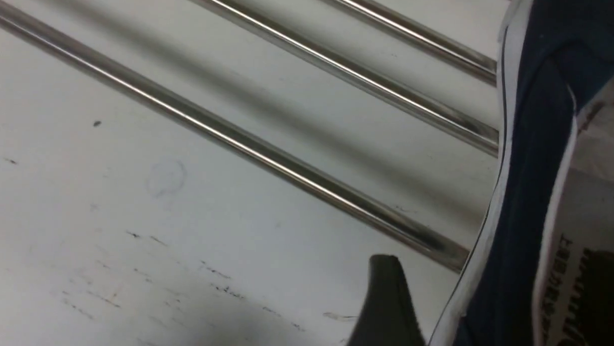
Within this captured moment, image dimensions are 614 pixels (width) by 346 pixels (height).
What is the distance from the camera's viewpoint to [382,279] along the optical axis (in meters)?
0.105

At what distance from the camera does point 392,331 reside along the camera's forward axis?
88mm

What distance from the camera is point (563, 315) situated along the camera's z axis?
0.391 feet

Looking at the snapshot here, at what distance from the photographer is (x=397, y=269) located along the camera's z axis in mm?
109

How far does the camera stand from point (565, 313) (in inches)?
4.69

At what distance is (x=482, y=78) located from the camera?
0.273 m
